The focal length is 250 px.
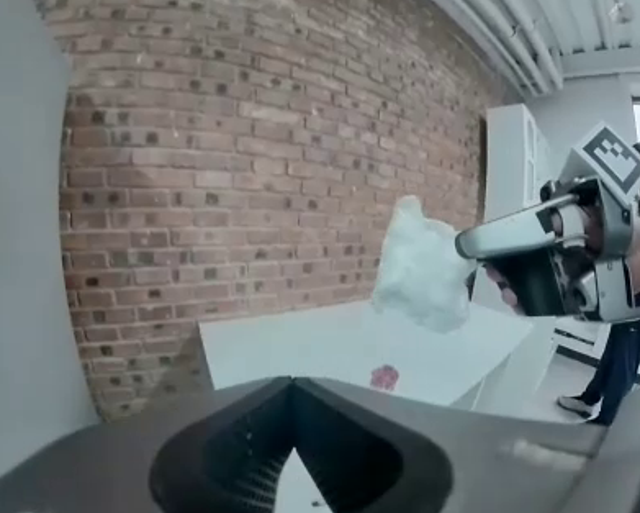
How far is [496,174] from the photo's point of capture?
1.413 m

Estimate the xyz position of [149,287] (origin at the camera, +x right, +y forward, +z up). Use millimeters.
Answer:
(-510, 636, -98)

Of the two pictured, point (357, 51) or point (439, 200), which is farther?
point (439, 200)

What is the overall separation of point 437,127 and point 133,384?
180.6cm

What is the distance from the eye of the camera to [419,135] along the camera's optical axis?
114.5 centimetres

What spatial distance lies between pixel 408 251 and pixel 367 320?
750 mm

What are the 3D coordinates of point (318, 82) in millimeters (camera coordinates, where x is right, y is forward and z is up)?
(9, 806, 646)

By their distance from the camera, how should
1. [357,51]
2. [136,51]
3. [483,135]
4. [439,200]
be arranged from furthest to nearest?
[483,135] → [439,200] → [357,51] → [136,51]

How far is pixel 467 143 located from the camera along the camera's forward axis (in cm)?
140.5

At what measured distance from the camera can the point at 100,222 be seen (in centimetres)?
52.9

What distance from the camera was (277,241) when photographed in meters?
0.840

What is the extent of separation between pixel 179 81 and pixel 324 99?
1.691ft

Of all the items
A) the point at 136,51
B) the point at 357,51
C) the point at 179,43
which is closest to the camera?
the point at 136,51

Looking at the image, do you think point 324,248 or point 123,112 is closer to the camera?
point 123,112

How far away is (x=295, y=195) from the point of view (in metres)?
0.846

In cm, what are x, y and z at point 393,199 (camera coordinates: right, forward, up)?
(34.1, 110.9, 26.1)

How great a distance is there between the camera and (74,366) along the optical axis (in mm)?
448

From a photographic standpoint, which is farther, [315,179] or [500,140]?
[500,140]

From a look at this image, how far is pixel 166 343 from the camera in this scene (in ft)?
2.252

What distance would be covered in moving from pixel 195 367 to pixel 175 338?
0.138 m

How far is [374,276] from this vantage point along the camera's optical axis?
1125 mm

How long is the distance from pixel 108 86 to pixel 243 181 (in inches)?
19.91

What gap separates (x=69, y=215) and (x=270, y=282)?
0.673 meters
